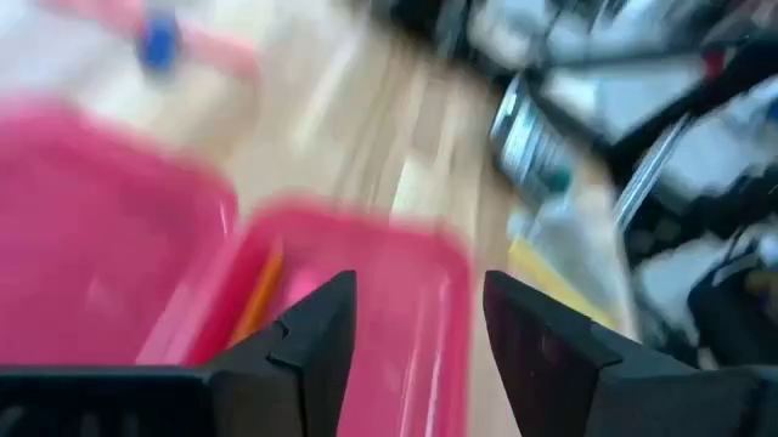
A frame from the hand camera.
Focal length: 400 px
Along the gripper's pointing direction, the orange pencil at 258,291 lies ahead of the fingertips by 12 cm.
In the wrist camera image, the vertical offset of the orange pencil at 258,291 from the gripper's pointing line is 7 cm down.
